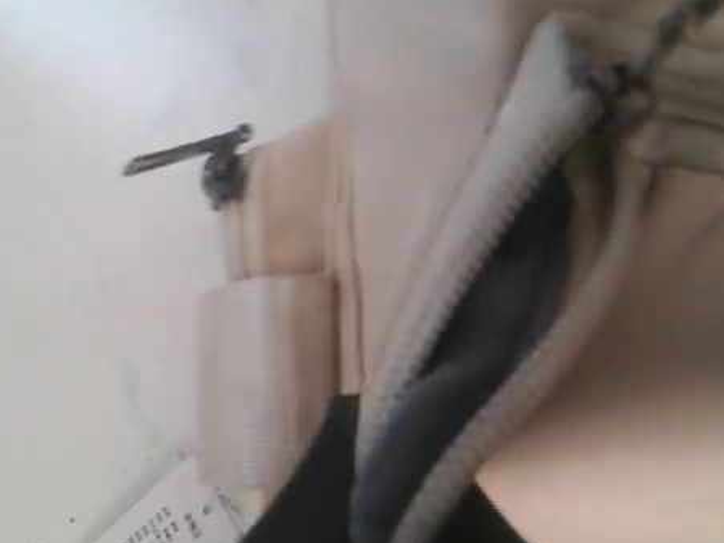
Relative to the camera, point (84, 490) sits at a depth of 40 centimetres.
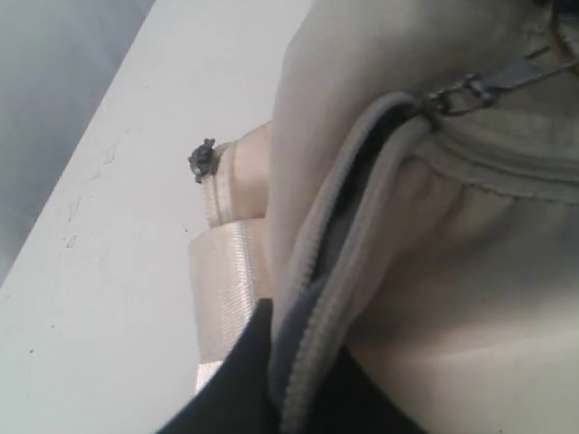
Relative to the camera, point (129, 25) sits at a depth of 54 centimetres.
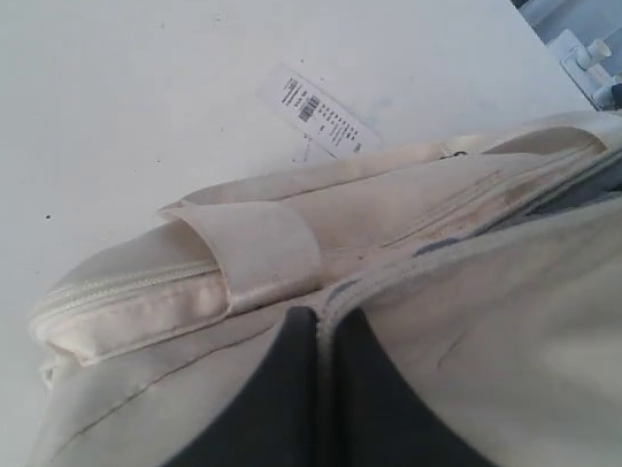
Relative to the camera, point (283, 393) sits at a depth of 8 centimetres.
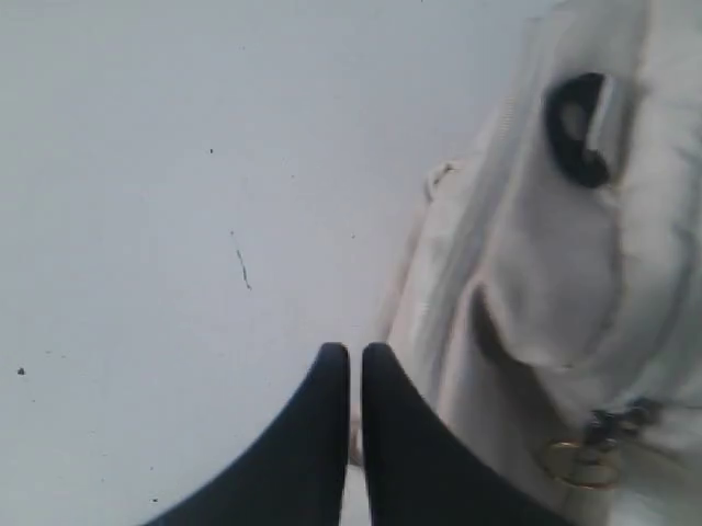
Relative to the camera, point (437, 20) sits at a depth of 45 centimetres.
